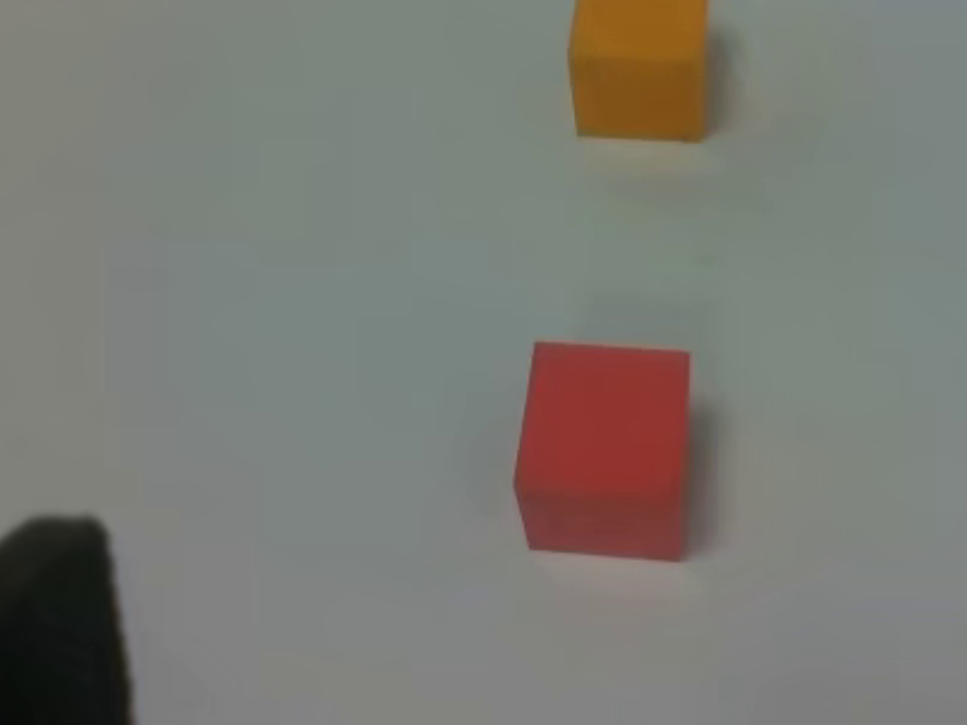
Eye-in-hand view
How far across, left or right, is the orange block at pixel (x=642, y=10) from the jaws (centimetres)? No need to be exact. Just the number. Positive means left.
-2

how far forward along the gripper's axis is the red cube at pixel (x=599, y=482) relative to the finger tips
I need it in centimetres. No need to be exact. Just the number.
20

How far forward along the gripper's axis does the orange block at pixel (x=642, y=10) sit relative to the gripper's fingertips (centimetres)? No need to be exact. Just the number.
33

